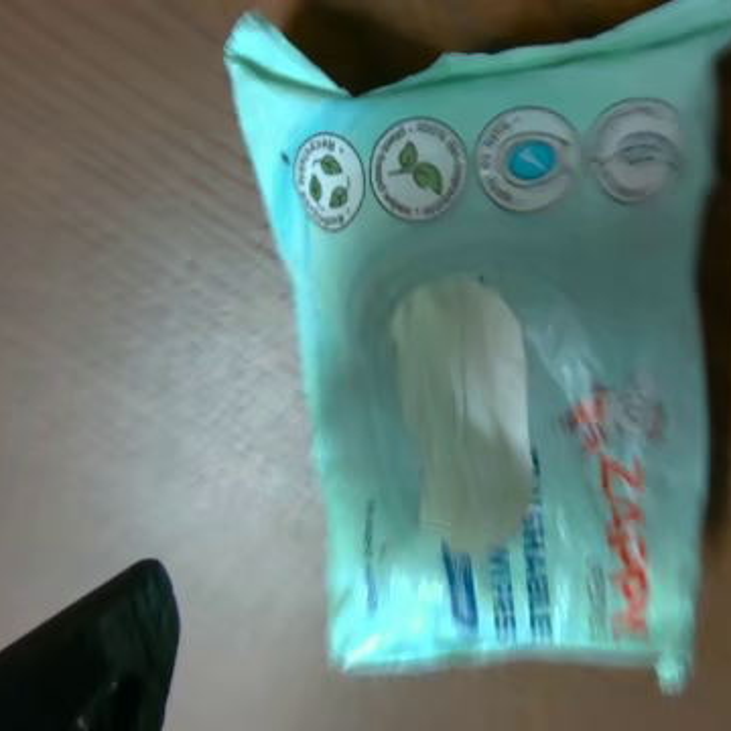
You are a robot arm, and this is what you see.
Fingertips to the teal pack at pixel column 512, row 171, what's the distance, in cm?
6.2 cm.
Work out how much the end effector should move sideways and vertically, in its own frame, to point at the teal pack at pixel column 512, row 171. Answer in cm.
Right 0.9 cm, then up 5.7 cm.
